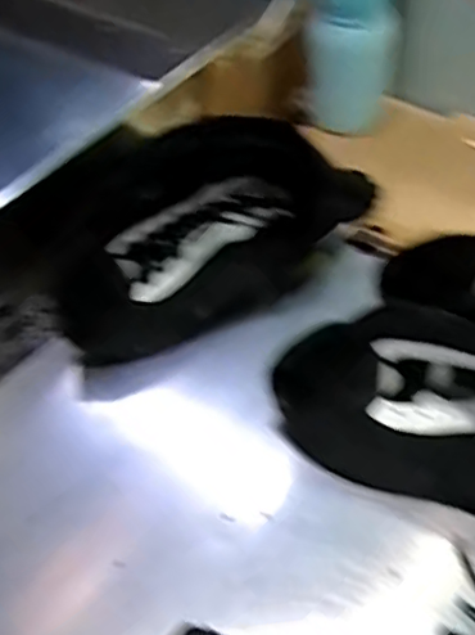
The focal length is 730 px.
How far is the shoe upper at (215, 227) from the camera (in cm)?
63.3
